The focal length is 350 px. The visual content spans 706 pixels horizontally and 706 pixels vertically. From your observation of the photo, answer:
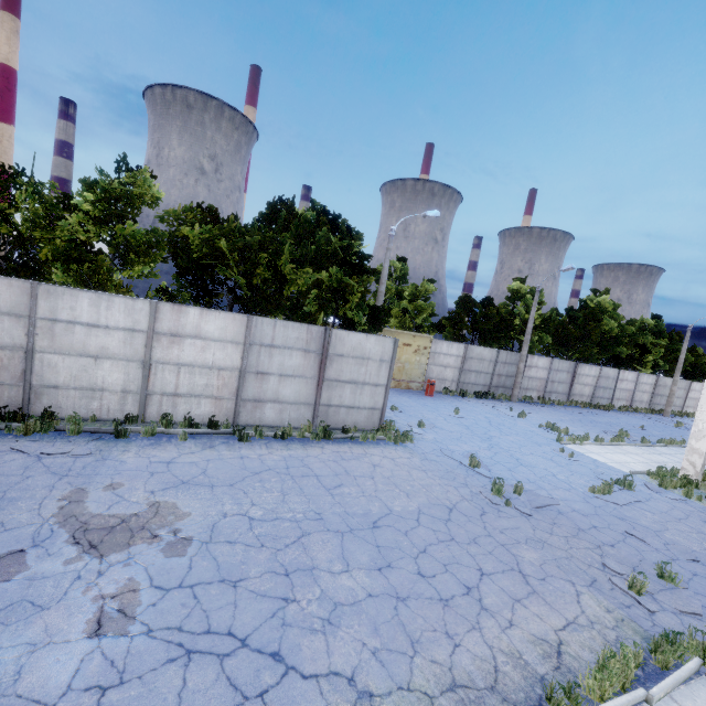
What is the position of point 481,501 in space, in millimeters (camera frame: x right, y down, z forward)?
(3464, 4000, 9516)

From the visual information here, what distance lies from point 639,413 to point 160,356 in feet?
132

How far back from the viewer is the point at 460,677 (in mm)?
4508

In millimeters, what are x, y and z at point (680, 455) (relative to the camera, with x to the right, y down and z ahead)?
(17648, 5506, 19047)

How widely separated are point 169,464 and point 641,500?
14419 millimetres

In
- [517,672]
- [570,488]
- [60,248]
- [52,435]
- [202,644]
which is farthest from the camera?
[570,488]

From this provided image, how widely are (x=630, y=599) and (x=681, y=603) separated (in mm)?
1036

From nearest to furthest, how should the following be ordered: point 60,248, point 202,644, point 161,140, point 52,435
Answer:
point 202,644 < point 52,435 < point 60,248 < point 161,140

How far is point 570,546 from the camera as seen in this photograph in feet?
26.4

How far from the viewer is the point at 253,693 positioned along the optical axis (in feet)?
12.8

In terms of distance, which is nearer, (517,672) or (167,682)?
(167,682)

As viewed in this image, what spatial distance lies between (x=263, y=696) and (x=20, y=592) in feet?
11.5

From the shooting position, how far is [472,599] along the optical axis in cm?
589

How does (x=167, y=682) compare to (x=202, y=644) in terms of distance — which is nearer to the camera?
(x=167, y=682)

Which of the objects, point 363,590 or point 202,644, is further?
point 363,590

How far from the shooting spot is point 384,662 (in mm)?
4535

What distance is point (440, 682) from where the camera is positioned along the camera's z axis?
4406mm

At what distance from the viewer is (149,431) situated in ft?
32.4

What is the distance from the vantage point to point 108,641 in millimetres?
4199

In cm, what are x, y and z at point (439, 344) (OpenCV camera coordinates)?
(608, -58, 2480)

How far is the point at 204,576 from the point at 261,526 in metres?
1.52

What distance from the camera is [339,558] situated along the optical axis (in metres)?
6.31

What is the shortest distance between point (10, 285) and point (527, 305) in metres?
32.4
